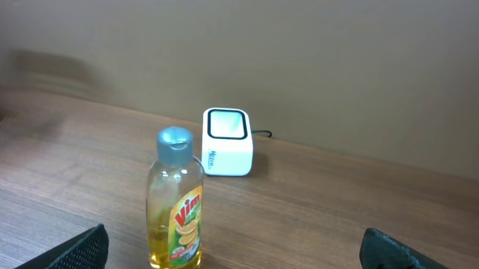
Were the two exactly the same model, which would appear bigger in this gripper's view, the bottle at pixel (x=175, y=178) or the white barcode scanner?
the bottle
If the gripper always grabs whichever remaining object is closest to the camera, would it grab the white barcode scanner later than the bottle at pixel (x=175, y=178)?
yes
